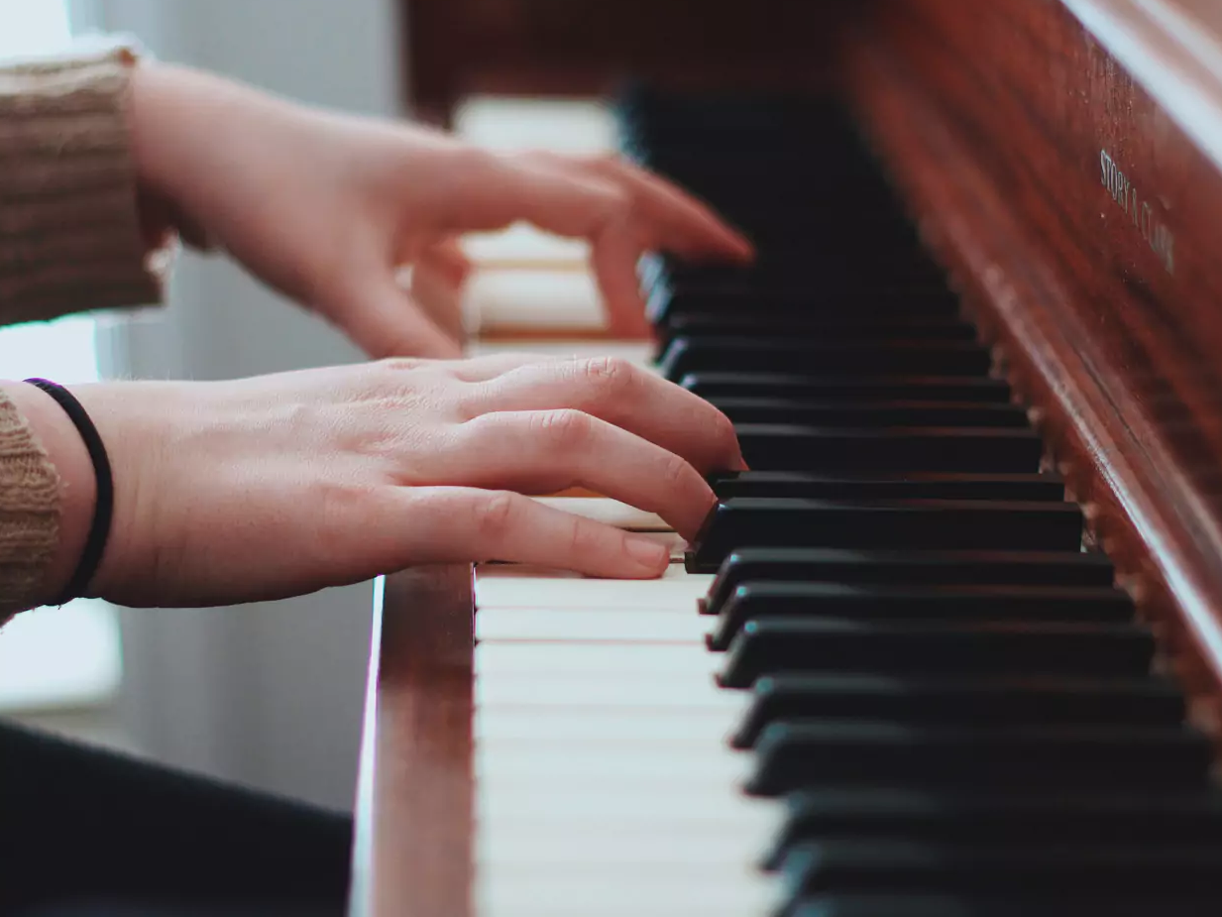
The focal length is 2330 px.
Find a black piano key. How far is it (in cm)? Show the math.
Position in the image: (975, 756)
Opposite edges: (755, 756), (1209, 761)
Apparent size = sqrt((1209 - 755)**2 + (761 - 756)**2) = 454 px
Real size ~ 8.6 cm
Depth = focal length * real size / apparent size = 2330 * 8.6 / 454 = 44.1 cm
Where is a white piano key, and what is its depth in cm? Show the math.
Position in the image: (626, 809)
Opposite edges: (477, 806), (782, 812)
Apparent size = sqrt((782 - 477)**2 + (812 - 806)**2) = 305 px
Real size ~ 5.8 cm
Depth = focal length * real size / apparent size = 2330 * 5.8 / 305 = 44.3 cm
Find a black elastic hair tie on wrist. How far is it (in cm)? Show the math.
Position in the image: (100, 487)
Opposite edges: (73, 394), (82, 595)
Apparent size = sqrt((82 - 73)**2 + (595 - 394)**2) = 201 px
Real size ~ 4.4 cm
Depth = focal length * real size / apparent size = 2330 * 4.4 / 201 = 51.0 cm
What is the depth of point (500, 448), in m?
0.517
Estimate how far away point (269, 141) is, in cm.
64.8
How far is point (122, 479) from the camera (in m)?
0.510
